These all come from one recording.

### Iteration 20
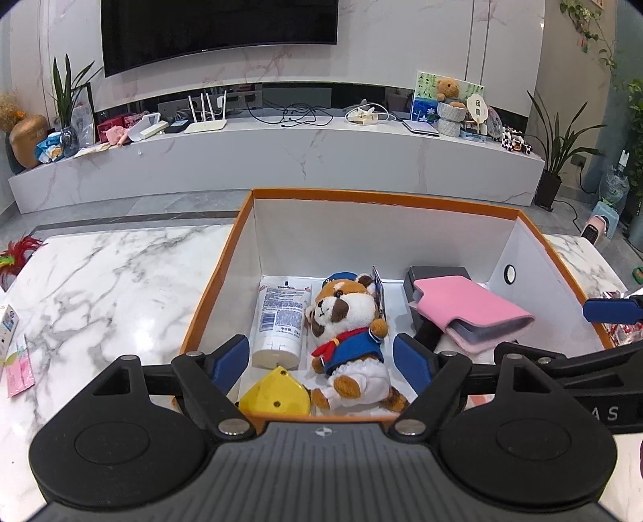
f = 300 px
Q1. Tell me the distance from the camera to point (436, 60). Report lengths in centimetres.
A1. 118.0

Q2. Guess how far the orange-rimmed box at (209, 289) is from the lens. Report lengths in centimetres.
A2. 18.1

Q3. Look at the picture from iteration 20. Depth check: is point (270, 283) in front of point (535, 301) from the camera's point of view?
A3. No.


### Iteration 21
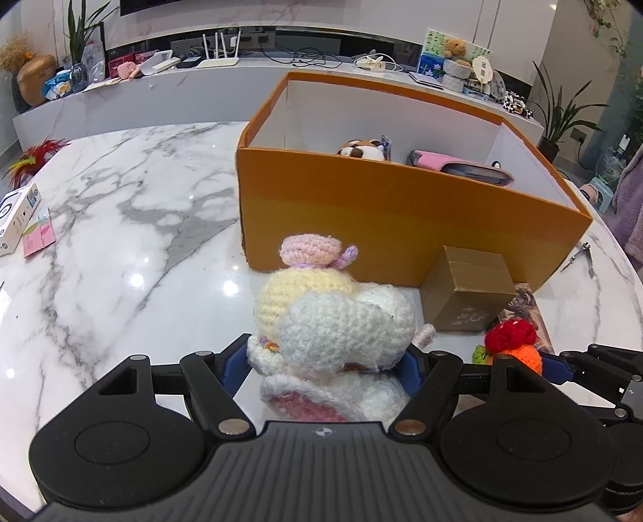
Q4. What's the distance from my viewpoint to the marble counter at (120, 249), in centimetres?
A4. 25.4

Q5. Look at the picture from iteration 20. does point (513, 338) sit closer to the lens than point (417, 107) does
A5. Yes.


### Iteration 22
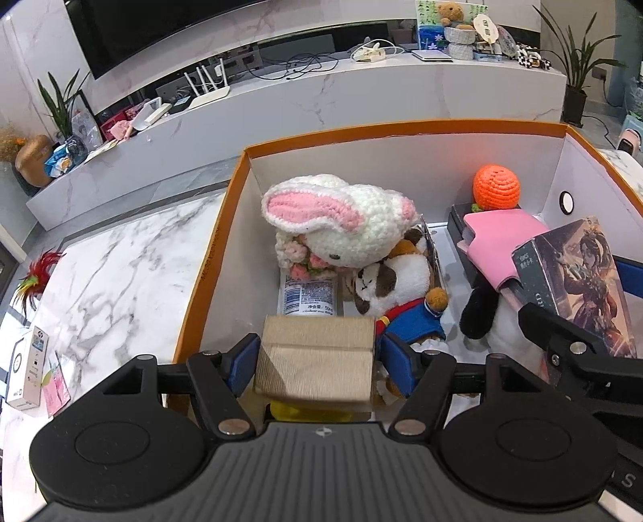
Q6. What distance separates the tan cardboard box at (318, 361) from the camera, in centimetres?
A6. 13.2

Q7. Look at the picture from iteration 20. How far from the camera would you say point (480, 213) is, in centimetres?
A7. 28.6

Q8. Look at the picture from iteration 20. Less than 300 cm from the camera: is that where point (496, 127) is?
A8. Yes.

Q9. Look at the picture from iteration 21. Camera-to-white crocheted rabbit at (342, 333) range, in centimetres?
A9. 9.8

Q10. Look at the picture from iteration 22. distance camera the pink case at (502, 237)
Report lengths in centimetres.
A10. 18.7

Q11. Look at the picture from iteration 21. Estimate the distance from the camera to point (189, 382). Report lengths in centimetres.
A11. 8.0

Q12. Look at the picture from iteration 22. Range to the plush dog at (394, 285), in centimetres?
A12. 19.8

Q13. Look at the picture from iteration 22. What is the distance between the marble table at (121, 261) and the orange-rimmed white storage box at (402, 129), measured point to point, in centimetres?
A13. 40.5

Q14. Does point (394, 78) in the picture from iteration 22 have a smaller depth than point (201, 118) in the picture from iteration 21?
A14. Yes.

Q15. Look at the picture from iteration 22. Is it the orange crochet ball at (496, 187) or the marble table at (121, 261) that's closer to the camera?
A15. orange crochet ball

